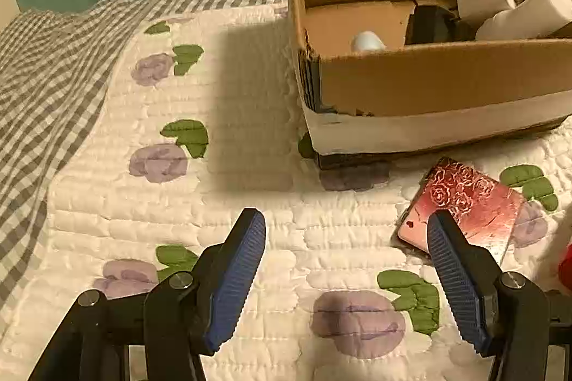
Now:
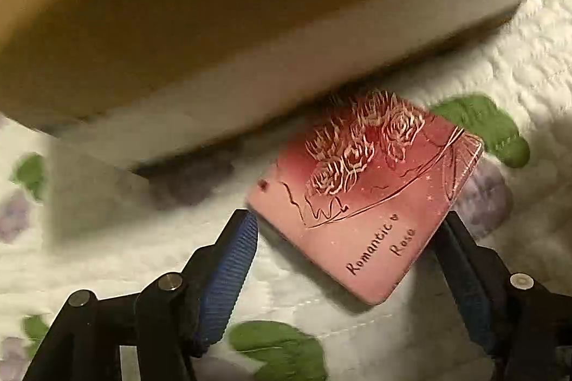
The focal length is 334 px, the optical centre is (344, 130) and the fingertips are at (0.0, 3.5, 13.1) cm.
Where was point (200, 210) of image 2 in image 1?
[365, 196]
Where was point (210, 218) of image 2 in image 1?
[372, 202]
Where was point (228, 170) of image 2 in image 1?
[385, 175]
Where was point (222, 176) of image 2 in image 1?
[381, 178]
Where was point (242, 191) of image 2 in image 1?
[396, 191]
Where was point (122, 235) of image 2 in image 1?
[297, 199]
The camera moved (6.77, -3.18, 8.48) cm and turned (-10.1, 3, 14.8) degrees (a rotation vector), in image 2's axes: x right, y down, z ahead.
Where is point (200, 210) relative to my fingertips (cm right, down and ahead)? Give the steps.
In image 1: (365, 196)
Lens distortion: too large to triangulate
Depth ≈ 12.7 cm
Right of the camera ≈ -6.0 cm
Down from the camera ≈ 3.3 cm
Offset = (right, down, depth) - fingertips = (-6.0, 3.3, 12.7) - (0.0, 3.5, 13.1) = (-6.0, -0.2, -0.4) cm
If I closed now, would that point be between the fingertips? no
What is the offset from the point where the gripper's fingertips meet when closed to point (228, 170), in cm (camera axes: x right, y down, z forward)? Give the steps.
In image 1: (385, 175)
Lens distortion: small
Without the rotation = (385, 175) rotated by (10.1, -3, -14.8) degrees = (370, 107)
Shift in x = 370 - 228 = 142 px
Pixels from centre = 370 - 344 = 26 px
Depth = (focal length × move right - pixels from centre × move ahead) / shift = (334 × 6.77 - 26 × 8.48) / 142 = (2261.18 - 220.48) / 142 = 2040.7 / 142 = 14.4 cm
Right of the camera ≈ -5.2 cm
Down from the camera ≈ 1.8 cm
Offset = (right, down, depth) - fingertips = (-5.2, 1.8, 14.4) - (0.0, 3.5, 13.1) = (-5.2, -1.7, 1.3) cm
If I closed now, would that point be between the fingertips? no
